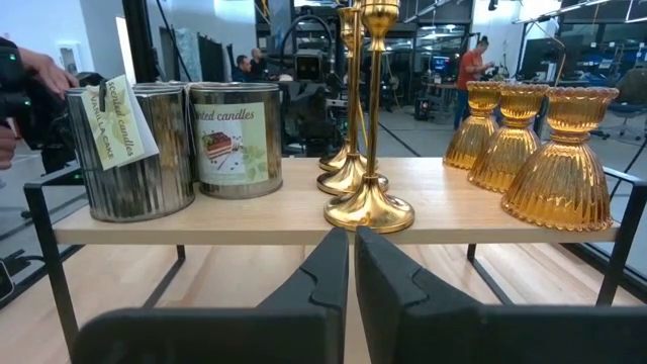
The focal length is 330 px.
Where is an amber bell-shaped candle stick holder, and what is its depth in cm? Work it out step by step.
Pixel: (556, 197)
Endpoints: (556, 228), (562, 88)
Span in pixels = √((562 − 556)² + (228 − 88)²) = 140 px
Real span ≈ 9.7 cm
Depth = focal length × real span / span in pixels = 330 × 9.7 / 140 = 22.9 cm
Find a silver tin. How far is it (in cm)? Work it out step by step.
Pixel: (239, 172)
Endpoints: (234, 83), (238, 198)
Span in pixels = √((238 − 234)² + (198 − 83)²) = 115 px
Real span ≈ 9.4 cm
Depth = focal length × real span / span in pixels = 330 × 9.4 / 115 = 27.0 cm
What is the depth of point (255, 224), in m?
0.234
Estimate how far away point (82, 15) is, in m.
4.234
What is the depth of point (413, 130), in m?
5.296
